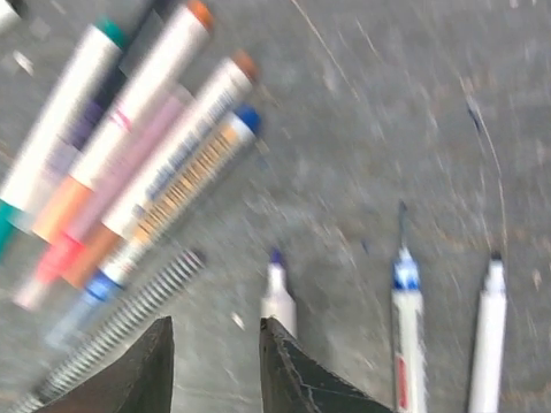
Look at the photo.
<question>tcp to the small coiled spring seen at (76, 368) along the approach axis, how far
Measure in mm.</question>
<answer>Looks like 27 mm.</answer>
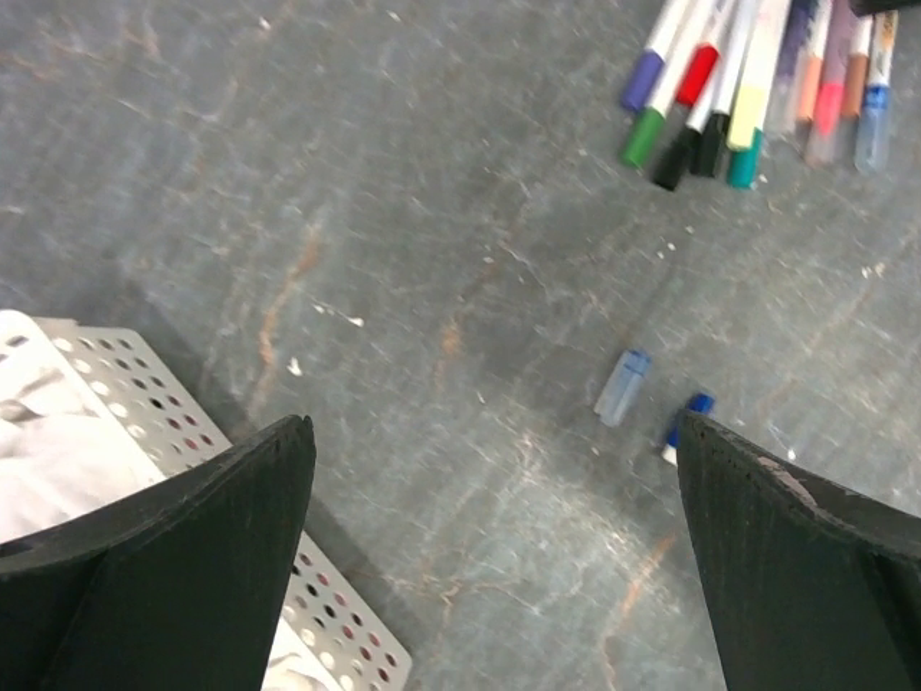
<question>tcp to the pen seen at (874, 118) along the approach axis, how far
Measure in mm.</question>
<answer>Looks like 215 mm.</answer>
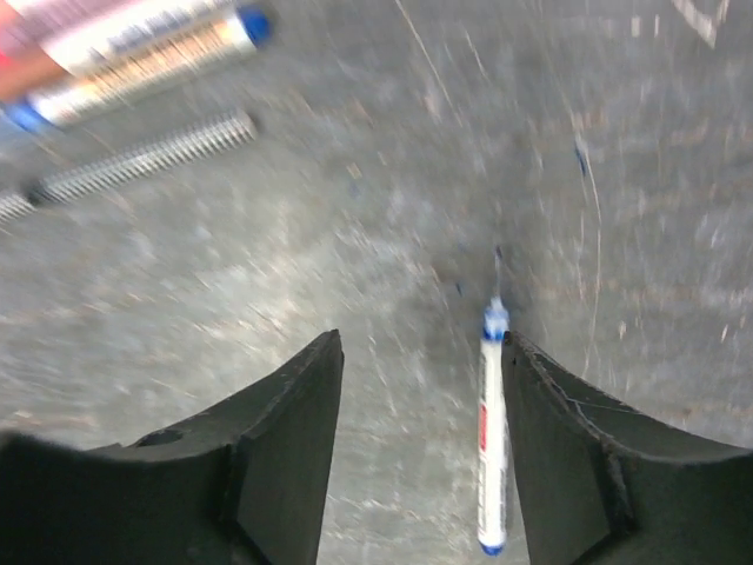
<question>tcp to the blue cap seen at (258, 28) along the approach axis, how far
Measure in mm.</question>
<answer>Looks like 106 mm.</answer>
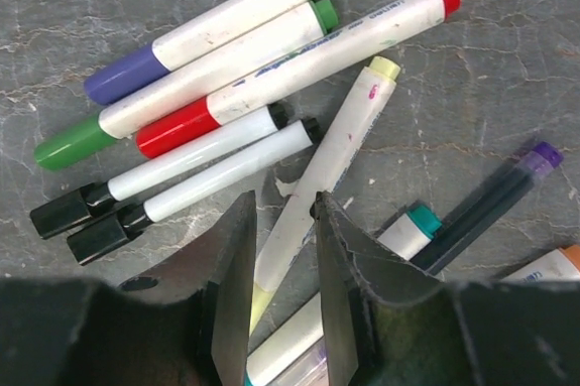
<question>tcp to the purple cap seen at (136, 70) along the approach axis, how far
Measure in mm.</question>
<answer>Looks like 39 mm.</answer>
